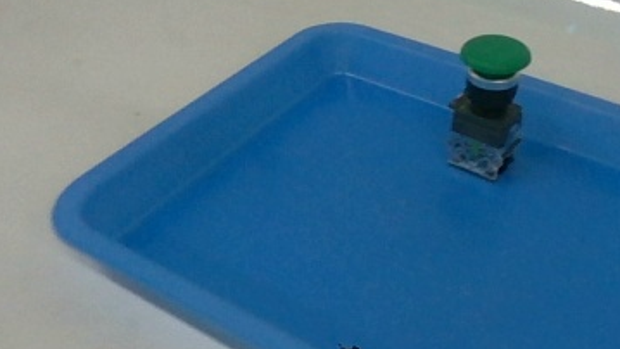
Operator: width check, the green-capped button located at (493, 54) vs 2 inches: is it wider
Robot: No
